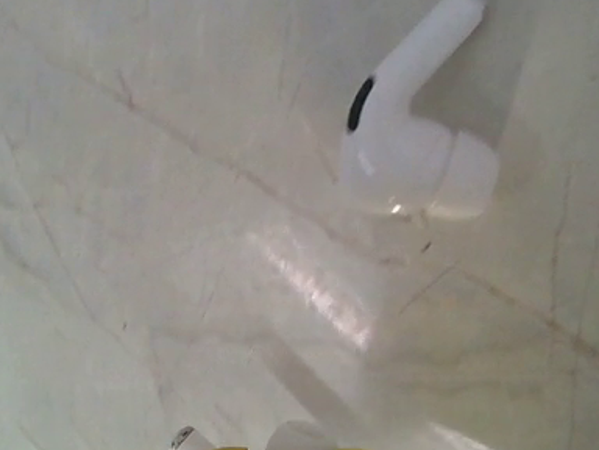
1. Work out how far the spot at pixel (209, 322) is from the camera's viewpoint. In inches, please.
4.9
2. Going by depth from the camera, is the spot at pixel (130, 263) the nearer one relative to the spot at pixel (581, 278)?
Nope.
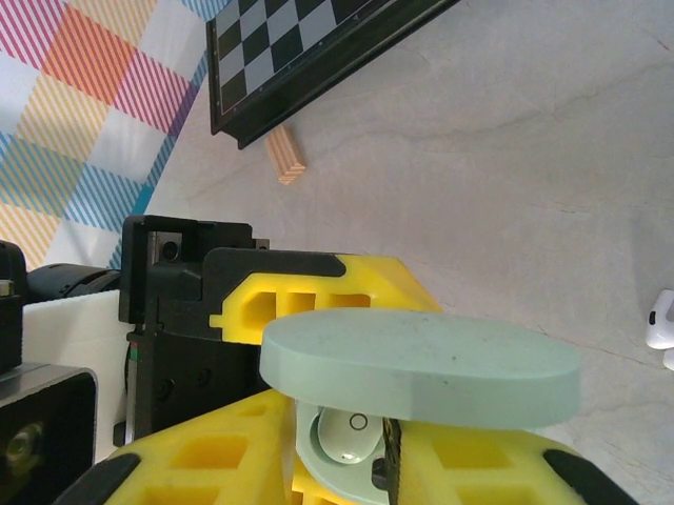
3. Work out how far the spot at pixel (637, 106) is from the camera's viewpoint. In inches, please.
10.0
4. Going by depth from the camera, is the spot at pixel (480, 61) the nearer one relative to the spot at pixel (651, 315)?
Nope.
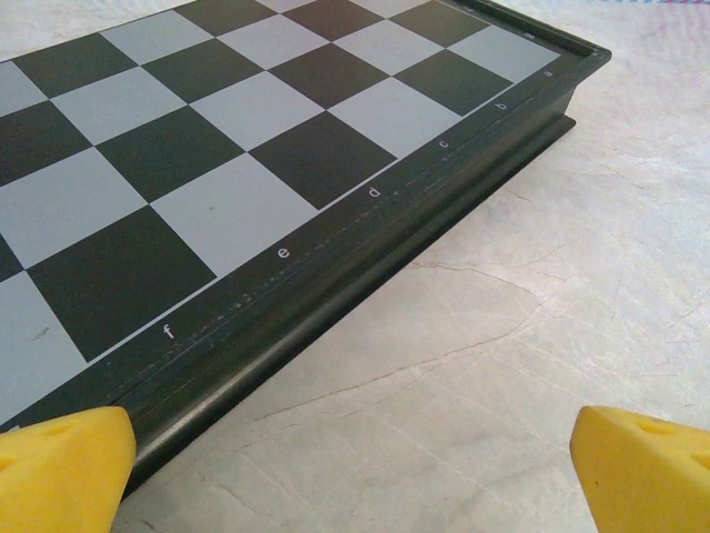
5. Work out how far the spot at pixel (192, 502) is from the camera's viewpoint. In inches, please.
5.1
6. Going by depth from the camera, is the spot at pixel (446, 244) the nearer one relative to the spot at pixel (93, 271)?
Nope.
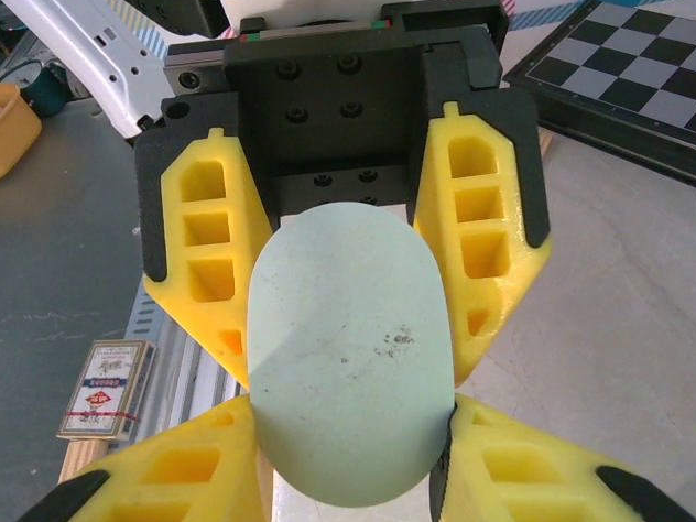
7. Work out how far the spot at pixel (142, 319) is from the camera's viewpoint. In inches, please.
17.4
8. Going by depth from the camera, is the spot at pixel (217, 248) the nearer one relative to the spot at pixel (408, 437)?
Nope.
